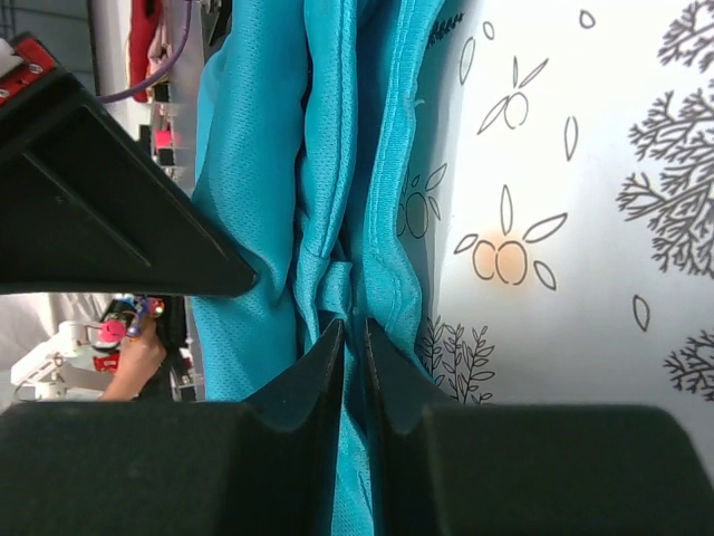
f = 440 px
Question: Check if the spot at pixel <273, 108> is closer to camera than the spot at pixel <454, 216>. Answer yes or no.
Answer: No.

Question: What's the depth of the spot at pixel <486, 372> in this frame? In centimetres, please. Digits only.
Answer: 10.3

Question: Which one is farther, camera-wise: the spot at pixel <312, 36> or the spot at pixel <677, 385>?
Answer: spot at pixel <312, 36>

